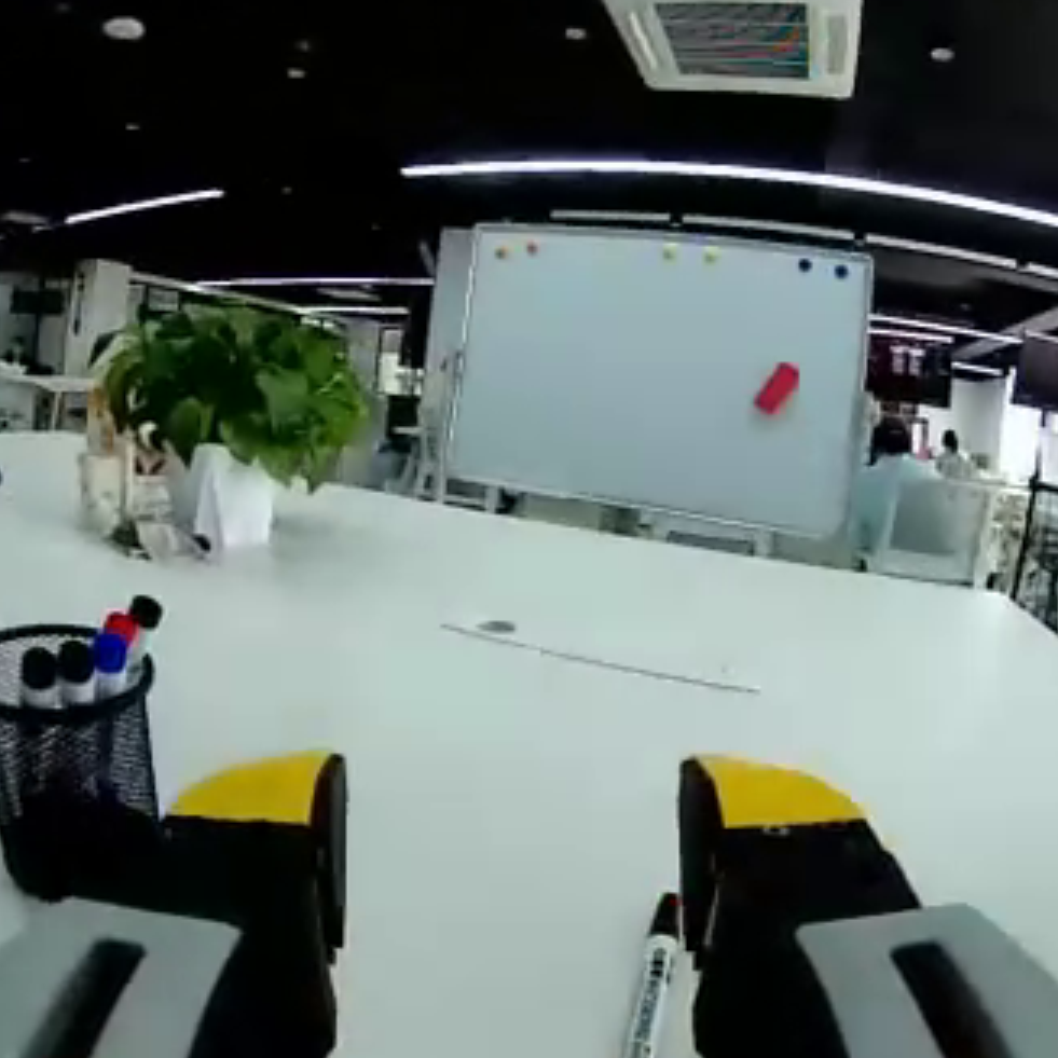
**Not the length, the width: how wide is the whiteboard located at column 619, row 344?
A: 581 millimeters
B: 360 millimeters**
A

**Identify whichever of the pen holder located at column 66, row 771 and the whiteboard located at column 619, row 344 lies farther from the camera.
A: the whiteboard
B: the pen holder**
A

